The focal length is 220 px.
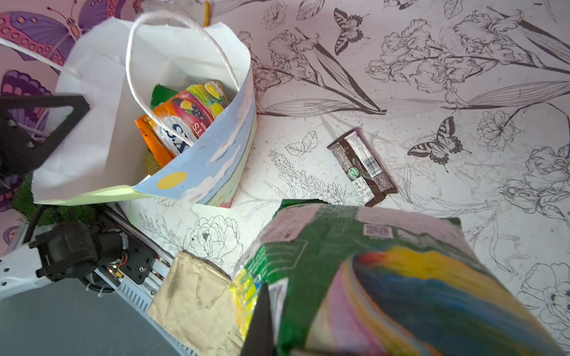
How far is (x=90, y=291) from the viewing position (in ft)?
1.650

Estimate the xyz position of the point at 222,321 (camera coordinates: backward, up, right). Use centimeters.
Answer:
(-43.1, -25.2, -11.9)

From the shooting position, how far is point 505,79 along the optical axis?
0.389 meters

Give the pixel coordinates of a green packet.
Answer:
(390, 284)

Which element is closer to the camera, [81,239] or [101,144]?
[101,144]

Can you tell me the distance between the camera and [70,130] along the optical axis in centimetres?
22.9

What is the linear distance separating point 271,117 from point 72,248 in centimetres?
41.7

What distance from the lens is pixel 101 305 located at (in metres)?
0.493

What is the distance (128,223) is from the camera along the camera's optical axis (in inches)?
19.87

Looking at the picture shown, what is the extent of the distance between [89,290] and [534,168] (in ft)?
2.882

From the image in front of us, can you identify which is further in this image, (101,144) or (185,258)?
(185,258)

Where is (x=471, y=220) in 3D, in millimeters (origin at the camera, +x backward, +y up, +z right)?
(-381, -62, 293)

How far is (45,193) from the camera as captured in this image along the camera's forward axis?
0.728 feet

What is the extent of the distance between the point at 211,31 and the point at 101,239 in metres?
0.453

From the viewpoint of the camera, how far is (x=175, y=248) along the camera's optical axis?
18.72 inches

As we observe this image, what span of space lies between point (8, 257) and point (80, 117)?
0.937ft

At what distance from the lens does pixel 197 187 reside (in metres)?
0.276

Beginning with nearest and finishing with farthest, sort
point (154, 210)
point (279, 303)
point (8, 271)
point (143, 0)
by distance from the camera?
point (279, 303), point (8, 271), point (154, 210), point (143, 0)
